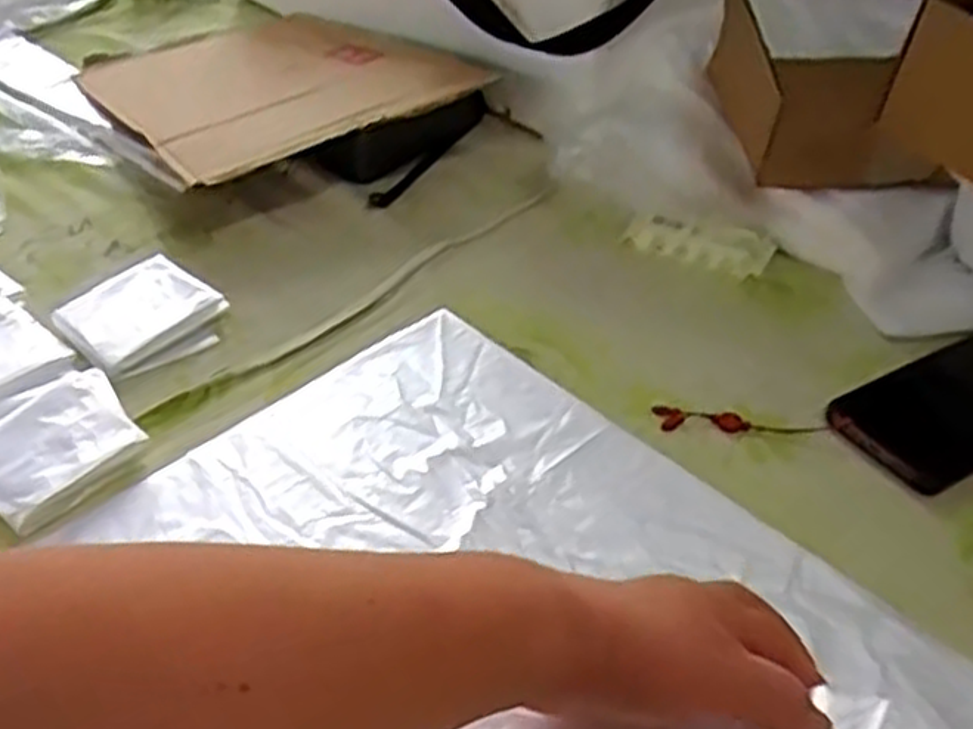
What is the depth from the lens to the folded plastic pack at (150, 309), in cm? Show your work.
Opposite edges: (81, 354), (209, 285)
Actual size across the view: about 9.3 cm
Size in the image = sqrt((209 - 81)^2 + (354 - 285)^2) = 145 px
Focal length: about 980 px
Distance from the camera = focal length * actual size / size in the image = 980 * 9.3 / 145 = 62.9 cm
